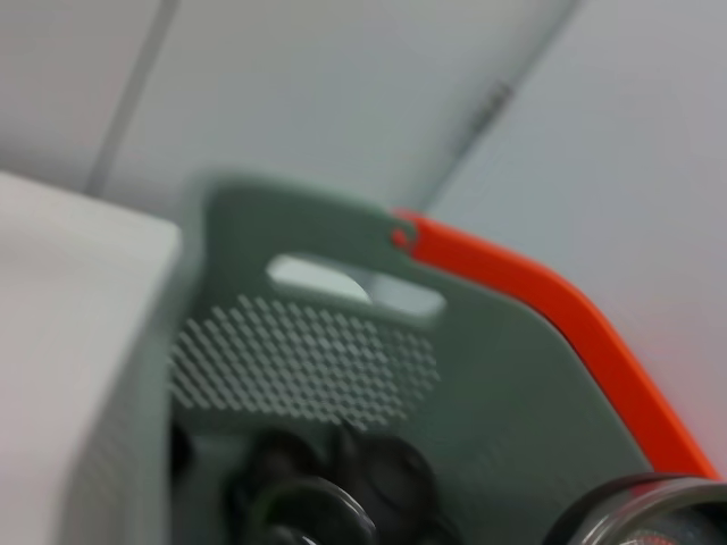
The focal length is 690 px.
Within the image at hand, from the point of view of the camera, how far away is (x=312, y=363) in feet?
1.321

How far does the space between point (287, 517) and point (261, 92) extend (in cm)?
31.5

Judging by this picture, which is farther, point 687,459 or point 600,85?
point 600,85

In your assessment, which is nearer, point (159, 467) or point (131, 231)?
point (159, 467)

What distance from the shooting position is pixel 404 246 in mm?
362

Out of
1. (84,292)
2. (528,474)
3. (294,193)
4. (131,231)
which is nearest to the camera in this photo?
(294,193)

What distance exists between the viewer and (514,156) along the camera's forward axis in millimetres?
549

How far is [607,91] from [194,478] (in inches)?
14.50

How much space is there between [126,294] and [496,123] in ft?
1.061

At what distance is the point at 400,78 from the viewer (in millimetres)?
540

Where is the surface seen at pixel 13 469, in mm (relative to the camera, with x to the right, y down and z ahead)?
(-180, 98, 350)

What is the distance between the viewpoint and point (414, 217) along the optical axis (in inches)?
14.23

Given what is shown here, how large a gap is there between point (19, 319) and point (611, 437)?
13.70 inches

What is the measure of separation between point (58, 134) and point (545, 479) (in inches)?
16.46

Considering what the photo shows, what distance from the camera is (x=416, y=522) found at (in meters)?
0.404

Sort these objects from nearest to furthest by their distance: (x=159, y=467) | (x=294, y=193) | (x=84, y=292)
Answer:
(x=159, y=467)
(x=294, y=193)
(x=84, y=292)

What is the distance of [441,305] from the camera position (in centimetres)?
40.1

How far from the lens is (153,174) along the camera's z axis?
1.824ft

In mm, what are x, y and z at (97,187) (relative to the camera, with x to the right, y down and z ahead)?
(-218, -71, 554)

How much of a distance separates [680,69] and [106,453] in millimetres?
388

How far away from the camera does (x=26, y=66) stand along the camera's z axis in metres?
0.481

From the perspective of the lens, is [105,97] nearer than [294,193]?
No

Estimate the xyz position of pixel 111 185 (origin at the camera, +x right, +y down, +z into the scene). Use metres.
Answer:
(-0.207, -0.073, 0.556)
